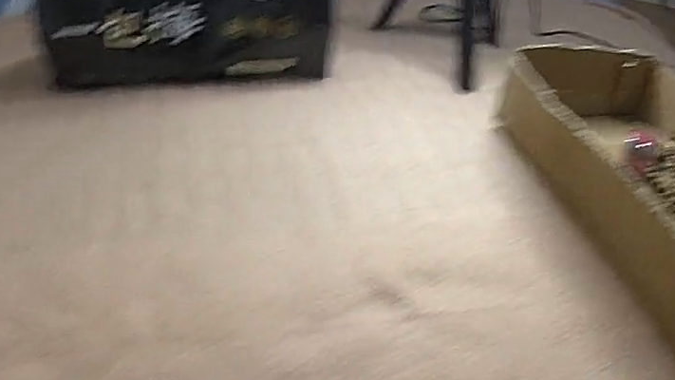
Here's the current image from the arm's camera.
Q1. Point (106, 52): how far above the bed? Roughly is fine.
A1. 29 millimeters

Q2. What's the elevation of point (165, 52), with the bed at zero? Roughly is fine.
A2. 25 millimeters

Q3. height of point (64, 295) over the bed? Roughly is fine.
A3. 0 millimeters

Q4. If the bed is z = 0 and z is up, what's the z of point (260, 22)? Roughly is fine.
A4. 47 millimeters

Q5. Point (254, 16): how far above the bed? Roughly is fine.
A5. 51 millimeters

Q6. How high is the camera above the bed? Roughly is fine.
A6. 224 millimeters

